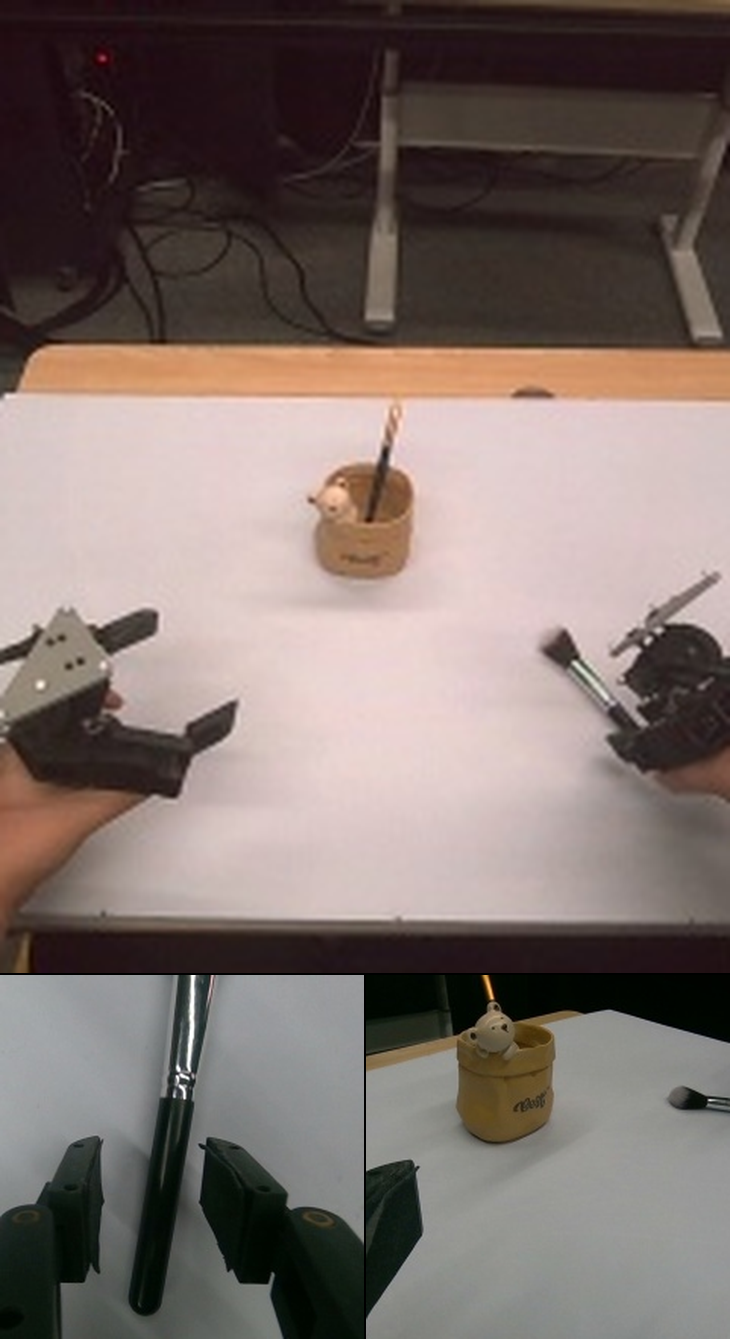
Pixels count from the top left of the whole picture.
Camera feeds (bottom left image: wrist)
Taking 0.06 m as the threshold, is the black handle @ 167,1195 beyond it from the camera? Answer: Yes.
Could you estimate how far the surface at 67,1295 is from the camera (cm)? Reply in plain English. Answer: Looking through the camera, the surface at 67,1295 is about 11.6 cm away.
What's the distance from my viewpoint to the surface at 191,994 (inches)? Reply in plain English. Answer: Measured from the camera, the surface at 191,994 is 4.3 in away.
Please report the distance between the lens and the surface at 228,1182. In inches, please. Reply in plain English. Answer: The distance between the lens and the surface at 228,1182 is 3.3 in.
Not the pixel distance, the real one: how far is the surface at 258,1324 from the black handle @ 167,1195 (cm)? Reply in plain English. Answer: In the real scene, the surface at 258,1324 and the black handle @ 167,1195 are separated by 6.4 cm, point to point.
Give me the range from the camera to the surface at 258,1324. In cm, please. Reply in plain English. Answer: Relative to the camera, the surface at 258,1324 sits at a depth of 13.0 cm.
